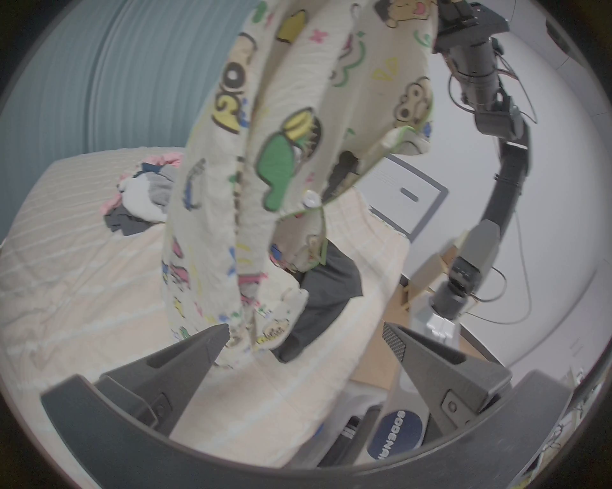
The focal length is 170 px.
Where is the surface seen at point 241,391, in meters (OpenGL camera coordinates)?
(-0.094, -0.219, -0.185)

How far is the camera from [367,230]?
83.0 cm

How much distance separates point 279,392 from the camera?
203 millimetres

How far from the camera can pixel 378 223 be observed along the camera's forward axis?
3.203 feet

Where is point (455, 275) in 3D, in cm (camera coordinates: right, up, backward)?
(34.4, -7.2, -29.1)

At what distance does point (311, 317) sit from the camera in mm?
251

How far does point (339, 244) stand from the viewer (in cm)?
62.4

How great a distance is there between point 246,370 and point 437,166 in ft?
4.478

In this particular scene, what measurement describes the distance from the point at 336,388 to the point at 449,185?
4.180ft

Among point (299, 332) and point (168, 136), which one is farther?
point (168, 136)

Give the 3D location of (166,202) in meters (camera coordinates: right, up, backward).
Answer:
(-0.378, 0.113, -0.362)

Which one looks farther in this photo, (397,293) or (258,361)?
(397,293)

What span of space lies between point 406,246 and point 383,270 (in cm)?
49.1

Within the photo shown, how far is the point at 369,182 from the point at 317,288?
115.4cm

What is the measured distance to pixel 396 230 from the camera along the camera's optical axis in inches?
41.39

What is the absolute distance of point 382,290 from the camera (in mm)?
517

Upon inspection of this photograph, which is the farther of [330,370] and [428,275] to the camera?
[428,275]

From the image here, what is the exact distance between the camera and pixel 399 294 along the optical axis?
1229mm

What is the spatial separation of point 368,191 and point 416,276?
795mm

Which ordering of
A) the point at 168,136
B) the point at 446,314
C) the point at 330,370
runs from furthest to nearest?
1. the point at 168,136
2. the point at 446,314
3. the point at 330,370

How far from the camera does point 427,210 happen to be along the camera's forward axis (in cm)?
97.9

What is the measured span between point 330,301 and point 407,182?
3.733 ft

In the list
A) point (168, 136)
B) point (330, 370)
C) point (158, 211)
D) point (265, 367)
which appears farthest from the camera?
point (168, 136)
